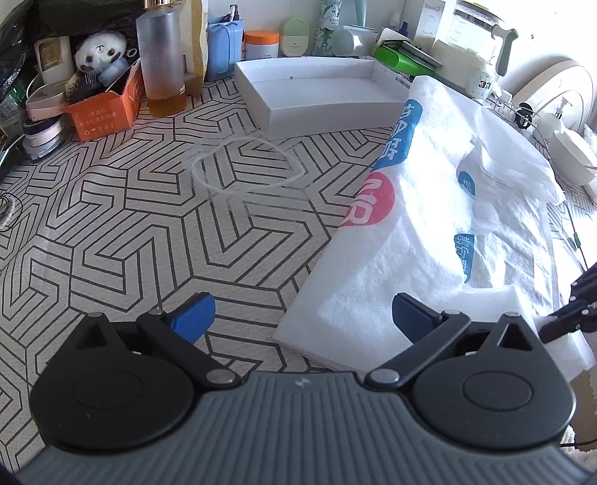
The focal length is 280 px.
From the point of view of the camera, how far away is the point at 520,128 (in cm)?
49.4

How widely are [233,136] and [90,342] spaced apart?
273 mm

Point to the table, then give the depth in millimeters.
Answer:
(112, 231), 204 millimeters

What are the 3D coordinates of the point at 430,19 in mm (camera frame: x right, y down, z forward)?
(300, -494, 458)

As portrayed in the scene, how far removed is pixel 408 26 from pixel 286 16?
291 mm

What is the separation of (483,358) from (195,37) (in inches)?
16.01

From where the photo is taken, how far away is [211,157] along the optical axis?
27.3cm

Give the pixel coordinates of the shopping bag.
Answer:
(448,238)

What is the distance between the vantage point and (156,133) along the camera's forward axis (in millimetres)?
292

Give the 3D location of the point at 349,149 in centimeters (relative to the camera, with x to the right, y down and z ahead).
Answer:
(5.5, -9.3, 30.8)

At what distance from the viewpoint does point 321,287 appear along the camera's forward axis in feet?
0.544

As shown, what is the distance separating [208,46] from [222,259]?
0.343 metres

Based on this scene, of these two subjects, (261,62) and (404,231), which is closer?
(404,231)

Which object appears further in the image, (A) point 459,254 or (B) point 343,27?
(B) point 343,27

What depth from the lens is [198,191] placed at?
9.53 inches

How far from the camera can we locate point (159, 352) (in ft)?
0.232

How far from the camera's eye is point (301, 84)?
1.344 feet

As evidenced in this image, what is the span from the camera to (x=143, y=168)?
25.5 cm

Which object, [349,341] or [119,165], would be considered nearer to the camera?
[349,341]
